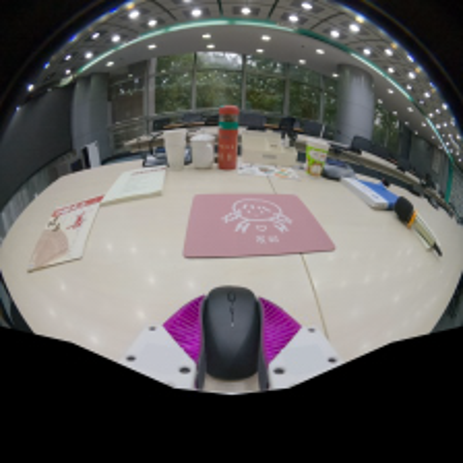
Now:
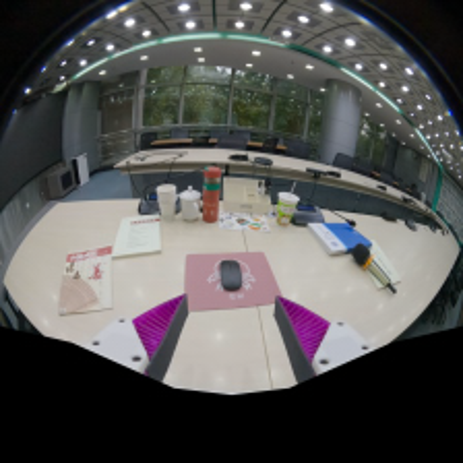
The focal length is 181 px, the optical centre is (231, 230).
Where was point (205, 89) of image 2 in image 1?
[217, 78]
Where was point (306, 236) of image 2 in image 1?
[342, 189]
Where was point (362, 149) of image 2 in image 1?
[377, 139]
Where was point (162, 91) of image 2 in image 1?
[173, 82]
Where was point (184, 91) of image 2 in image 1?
[196, 79]
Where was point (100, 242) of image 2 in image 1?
[92, 194]
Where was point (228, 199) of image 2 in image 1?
[248, 148]
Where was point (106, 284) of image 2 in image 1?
[84, 231]
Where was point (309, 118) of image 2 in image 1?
[323, 106]
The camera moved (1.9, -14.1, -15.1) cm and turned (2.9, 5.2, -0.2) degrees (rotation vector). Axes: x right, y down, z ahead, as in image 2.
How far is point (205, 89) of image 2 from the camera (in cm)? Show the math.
Same point in image 1: (217, 78)
Lens distortion: too large to triangulate
Depth by eye: about 387.1 cm
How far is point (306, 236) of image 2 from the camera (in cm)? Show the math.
Same point in image 1: (342, 189)
Lens distortion: too large to triangulate
Depth by eye: about 72.4 cm
